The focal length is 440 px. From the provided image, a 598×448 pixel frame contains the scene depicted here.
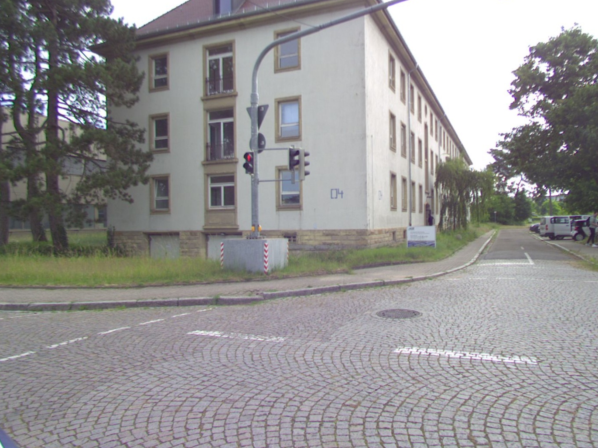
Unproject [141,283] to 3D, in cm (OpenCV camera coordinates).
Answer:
(-384, 140, 1107)

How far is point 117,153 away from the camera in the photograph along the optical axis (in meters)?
23.2

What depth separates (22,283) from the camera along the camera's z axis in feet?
37.0

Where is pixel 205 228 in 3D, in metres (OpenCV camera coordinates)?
(-5.09, 0.24, 24.52)

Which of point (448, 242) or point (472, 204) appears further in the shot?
point (472, 204)

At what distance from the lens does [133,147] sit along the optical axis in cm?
2337

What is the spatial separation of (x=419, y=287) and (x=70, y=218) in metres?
16.8

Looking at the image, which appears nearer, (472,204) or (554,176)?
(554,176)

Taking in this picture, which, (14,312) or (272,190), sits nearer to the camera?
(14,312)

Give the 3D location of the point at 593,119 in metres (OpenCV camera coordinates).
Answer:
(16.87, -5.84, 23.50)

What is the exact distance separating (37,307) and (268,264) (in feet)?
16.8

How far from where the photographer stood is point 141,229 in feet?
87.4

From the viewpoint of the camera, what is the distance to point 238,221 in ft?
77.5

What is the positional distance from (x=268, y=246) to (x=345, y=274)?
2364 millimetres

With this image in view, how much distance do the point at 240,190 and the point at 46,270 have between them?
1239 cm

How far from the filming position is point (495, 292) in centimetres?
879

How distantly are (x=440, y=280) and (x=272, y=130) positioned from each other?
13.9 meters

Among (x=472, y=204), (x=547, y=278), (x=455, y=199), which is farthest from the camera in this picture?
(x=455, y=199)

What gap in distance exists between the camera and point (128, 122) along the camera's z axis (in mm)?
27057

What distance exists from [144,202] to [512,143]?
22.4 m

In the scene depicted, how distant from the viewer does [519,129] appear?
26066 mm

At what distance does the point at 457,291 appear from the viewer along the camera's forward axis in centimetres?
918

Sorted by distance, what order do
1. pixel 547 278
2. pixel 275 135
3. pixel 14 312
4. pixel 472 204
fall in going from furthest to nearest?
pixel 472 204 > pixel 275 135 > pixel 547 278 > pixel 14 312
